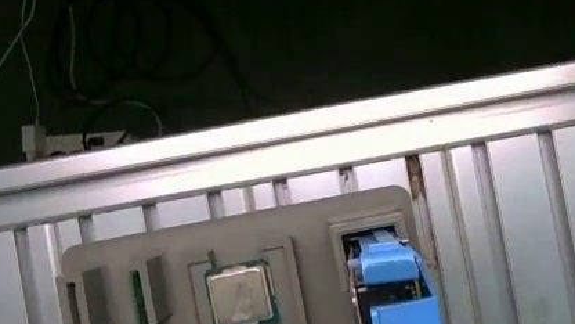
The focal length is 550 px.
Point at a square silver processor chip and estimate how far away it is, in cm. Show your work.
Pixel: (241, 298)
Edges: (212, 303), (270, 292)
Size in the image = √((270 − 212)² + (303 − 292)²) = 59 px
Real size ≈ 3.3 cm
Distance = focal length × real size ÷ size in the image = 550 × 3.3 ÷ 59 = 30.8 cm
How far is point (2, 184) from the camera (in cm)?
32.4
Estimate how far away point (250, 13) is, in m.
1.161
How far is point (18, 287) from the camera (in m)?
0.323
